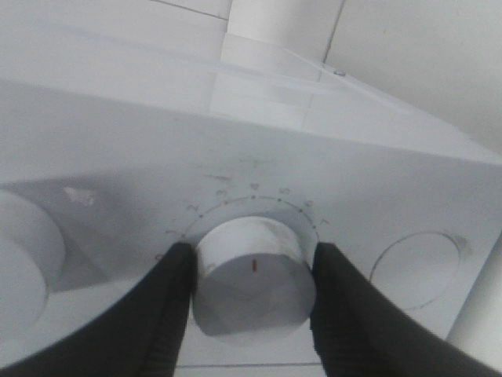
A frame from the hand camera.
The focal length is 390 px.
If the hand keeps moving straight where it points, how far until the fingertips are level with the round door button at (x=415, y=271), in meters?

Approx. 0.011 meters.

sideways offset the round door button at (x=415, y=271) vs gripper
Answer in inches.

Should be 2.2 inches right.

